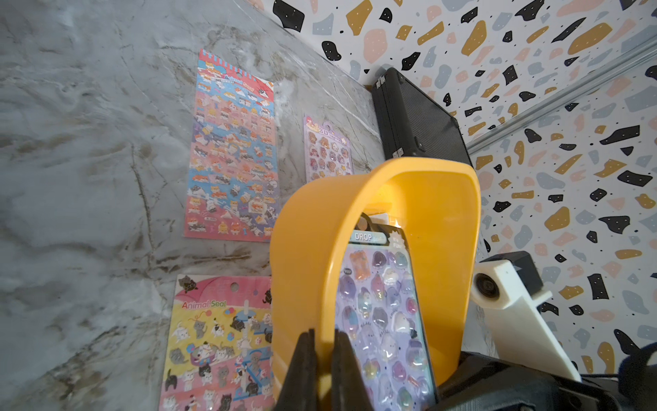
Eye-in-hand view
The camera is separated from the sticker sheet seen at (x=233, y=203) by 23.6 centimeters.
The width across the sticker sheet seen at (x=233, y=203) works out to 9.2 centimeters.
